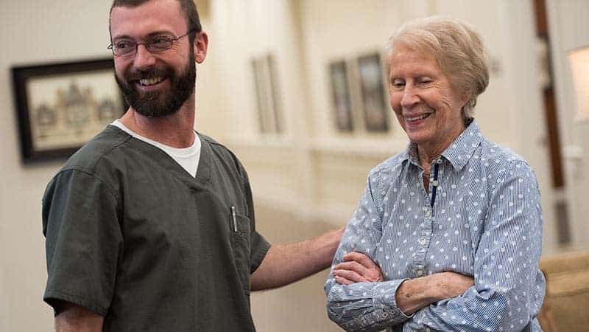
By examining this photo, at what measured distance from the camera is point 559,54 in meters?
5.93

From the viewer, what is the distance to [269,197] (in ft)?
43.8

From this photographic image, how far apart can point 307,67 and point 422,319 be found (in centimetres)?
927

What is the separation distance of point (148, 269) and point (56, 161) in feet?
10.6

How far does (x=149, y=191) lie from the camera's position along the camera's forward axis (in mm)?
2281

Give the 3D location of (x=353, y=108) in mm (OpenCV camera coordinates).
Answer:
(665, -648, 9922)

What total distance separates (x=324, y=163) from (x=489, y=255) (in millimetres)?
9025

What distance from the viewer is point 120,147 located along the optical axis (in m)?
2.30

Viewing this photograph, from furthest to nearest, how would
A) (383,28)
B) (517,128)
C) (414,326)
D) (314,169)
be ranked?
(314,169), (383,28), (517,128), (414,326)

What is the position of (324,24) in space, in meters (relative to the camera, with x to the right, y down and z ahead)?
(0.36, -1.69, 10.48)

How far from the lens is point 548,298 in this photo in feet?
10.3

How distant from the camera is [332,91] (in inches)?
411

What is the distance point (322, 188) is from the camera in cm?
1128

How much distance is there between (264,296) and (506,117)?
91.3 inches

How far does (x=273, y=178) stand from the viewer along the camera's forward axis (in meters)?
13.4

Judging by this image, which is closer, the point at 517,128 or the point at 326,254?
the point at 326,254

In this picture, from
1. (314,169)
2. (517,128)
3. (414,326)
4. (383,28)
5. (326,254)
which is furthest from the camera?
(314,169)

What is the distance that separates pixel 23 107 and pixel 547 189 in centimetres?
379

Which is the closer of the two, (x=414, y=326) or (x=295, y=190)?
(x=414, y=326)

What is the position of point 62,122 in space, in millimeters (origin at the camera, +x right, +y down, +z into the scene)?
(-1426, -269, 5363)

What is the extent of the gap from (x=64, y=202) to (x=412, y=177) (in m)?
0.90

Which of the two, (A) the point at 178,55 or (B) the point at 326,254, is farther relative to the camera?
(B) the point at 326,254

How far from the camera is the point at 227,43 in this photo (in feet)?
48.4
